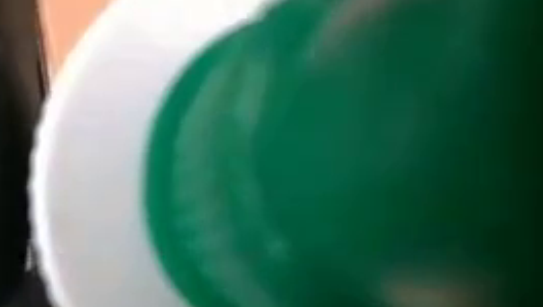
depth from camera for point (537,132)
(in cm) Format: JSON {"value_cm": 3.9}
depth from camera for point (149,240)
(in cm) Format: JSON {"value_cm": 5.2}
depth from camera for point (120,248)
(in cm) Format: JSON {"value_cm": 5.2}
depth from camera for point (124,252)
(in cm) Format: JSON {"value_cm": 5.2}
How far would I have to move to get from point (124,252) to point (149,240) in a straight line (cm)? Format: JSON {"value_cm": 0.2}
